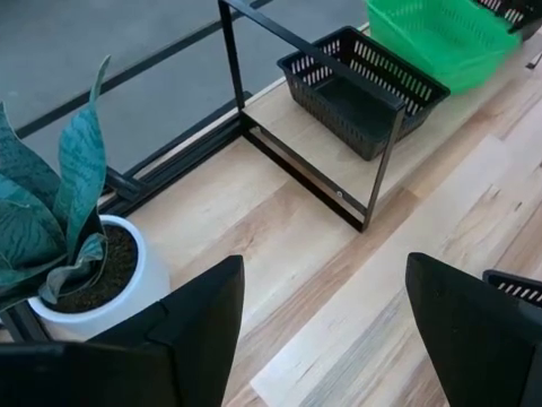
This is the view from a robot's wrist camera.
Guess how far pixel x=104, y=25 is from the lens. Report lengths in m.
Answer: Roughly 2.15 m.
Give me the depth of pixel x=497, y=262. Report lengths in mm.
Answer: Roughly 369 mm.
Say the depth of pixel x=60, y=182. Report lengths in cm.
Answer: Roughly 28 cm.
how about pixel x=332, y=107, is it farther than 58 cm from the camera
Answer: Nope.
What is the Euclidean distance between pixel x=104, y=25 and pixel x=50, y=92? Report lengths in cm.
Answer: Roughly 57 cm.
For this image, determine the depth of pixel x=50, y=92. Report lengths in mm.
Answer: Roughly 1862 mm.
